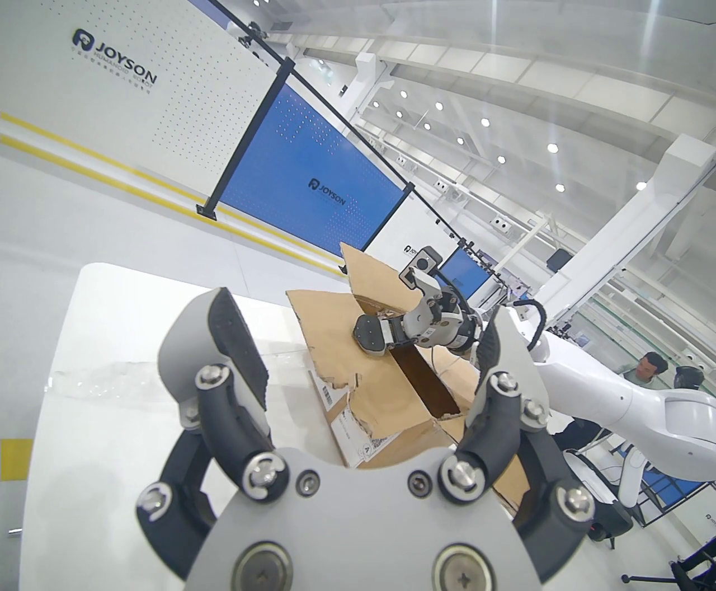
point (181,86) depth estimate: 1.47 m.
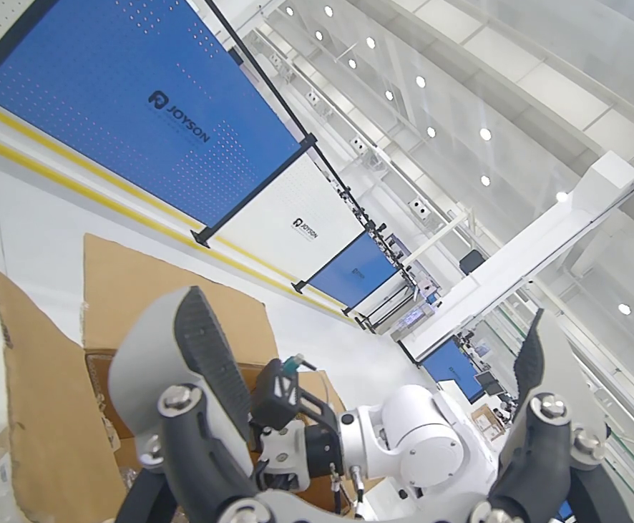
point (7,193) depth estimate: 1.56 m.
